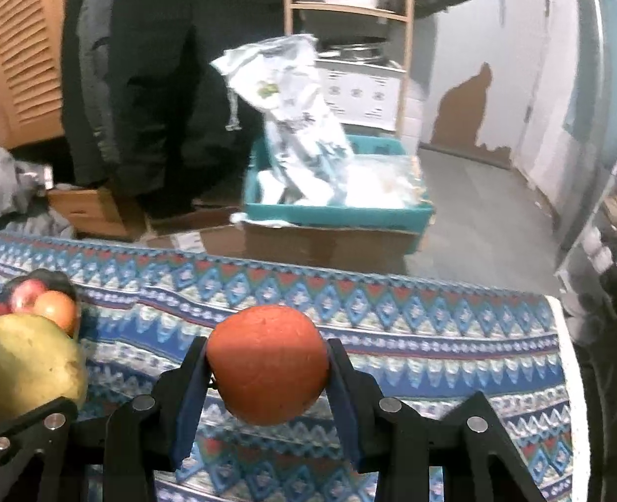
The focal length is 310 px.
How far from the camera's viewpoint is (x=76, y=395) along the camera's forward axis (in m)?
0.105

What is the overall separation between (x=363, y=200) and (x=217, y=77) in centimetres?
36.9

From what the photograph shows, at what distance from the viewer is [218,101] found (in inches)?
21.64

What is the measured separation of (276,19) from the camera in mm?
566

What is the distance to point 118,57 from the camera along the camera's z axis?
0.402m

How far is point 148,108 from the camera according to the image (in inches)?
19.13

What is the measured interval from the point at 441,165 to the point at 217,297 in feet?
4.812

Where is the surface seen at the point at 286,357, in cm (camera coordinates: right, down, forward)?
(-0.6, 3.4, 9.4)

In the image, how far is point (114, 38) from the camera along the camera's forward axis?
1.262ft

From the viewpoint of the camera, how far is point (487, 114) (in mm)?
1362

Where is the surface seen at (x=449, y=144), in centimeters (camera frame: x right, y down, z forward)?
(81.5, -60.3, 153.8)

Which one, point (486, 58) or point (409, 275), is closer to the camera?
point (409, 275)

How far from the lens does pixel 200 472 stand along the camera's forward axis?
216 mm

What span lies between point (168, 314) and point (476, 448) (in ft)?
1.080

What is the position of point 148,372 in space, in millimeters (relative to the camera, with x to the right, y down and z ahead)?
(-163, 125, 265)

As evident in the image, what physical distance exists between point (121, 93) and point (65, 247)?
0.989ft

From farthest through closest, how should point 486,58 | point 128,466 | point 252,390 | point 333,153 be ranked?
point 486,58 → point 333,153 → point 252,390 → point 128,466

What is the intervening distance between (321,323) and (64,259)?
41.0cm

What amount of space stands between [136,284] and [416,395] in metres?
0.374

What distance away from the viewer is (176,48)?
0.443 metres

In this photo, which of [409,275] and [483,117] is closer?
[409,275]

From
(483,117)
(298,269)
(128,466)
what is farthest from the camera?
(483,117)

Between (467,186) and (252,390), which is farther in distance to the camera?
(467,186)
